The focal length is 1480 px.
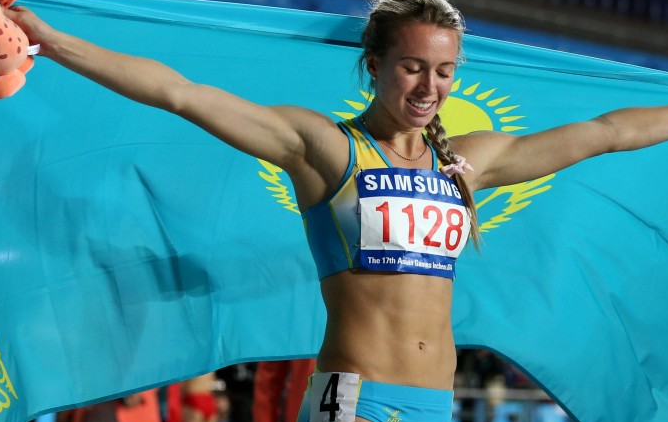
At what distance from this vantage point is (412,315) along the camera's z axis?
4196 mm

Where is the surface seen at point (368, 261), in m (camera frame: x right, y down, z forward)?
(0.10, 0.14, 4.20)

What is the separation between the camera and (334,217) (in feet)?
14.0

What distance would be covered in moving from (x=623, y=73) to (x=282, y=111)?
2236 millimetres

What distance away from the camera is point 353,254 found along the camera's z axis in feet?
13.9

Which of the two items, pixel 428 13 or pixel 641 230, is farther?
pixel 641 230

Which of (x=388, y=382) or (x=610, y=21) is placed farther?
(x=610, y=21)

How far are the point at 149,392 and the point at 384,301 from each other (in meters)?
5.98

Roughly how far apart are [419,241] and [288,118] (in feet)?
1.72

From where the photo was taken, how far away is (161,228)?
5842 millimetres

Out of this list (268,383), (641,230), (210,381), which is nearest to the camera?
(641,230)

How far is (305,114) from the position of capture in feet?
14.3

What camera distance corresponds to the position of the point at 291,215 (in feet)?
19.8

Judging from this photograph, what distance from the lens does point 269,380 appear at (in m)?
9.26

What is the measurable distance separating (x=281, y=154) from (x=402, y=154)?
1.19 ft

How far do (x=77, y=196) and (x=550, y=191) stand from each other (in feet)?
6.43

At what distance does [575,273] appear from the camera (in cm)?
617

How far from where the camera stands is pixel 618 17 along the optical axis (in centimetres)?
3597

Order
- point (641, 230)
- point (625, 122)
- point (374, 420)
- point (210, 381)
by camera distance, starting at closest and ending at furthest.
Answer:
point (374, 420) → point (625, 122) → point (641, 230) → point (210, 381)

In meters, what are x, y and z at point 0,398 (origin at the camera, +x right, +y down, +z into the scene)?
(-1.25, 0.70, 5.54)

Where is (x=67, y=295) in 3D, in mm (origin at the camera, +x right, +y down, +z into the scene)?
(-1026, 326, 5716)

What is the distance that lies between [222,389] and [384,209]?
31.6 ft

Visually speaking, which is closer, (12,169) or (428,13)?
(428,13)
